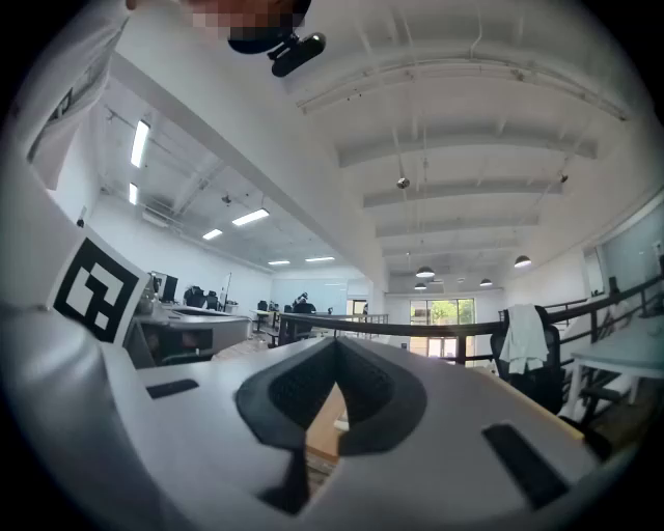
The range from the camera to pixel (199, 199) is 356.9 cm.
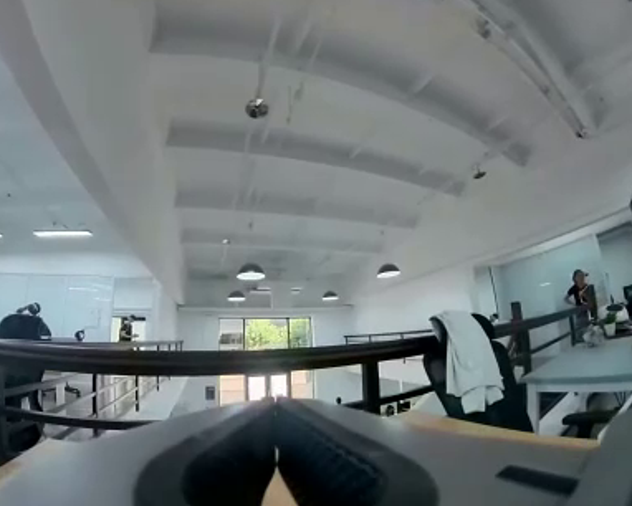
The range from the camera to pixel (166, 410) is 290.2 cm.
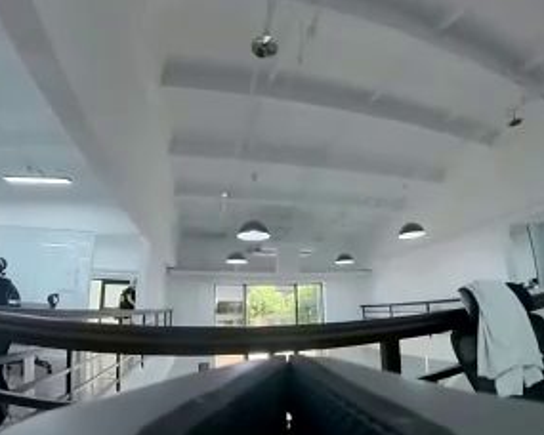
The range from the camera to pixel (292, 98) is 342.9 cm.
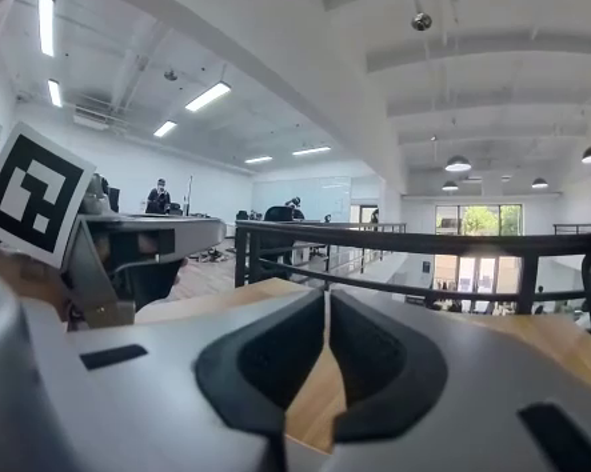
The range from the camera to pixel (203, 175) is 588.4 cm.
